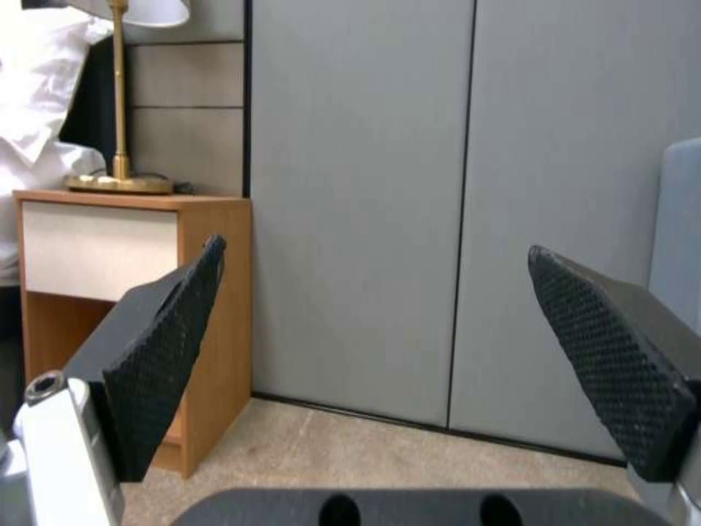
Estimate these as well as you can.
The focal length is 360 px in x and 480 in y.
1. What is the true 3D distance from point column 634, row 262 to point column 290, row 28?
Just about 86.6 cm.
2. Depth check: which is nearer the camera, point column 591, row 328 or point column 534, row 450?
Looks like point column 591, row 328.
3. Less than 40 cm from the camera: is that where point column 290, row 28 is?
Nope
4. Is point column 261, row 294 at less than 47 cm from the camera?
Nope
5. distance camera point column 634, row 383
Looks like 7.9 cm.
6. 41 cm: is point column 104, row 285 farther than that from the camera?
Yep
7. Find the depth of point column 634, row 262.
Estimated at 74.5 cm.
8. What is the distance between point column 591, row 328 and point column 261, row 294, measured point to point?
It's about 92.2 cm.
